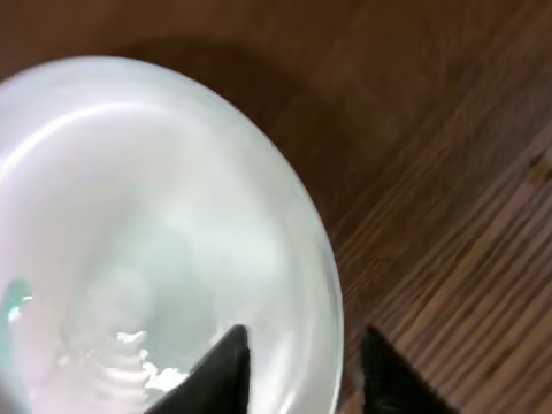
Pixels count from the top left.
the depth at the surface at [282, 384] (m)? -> 0.141
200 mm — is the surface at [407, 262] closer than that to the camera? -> yes
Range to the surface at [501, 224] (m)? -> 0.124
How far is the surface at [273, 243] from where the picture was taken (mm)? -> 141
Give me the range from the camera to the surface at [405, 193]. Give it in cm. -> 13.1
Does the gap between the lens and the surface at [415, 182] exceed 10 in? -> no
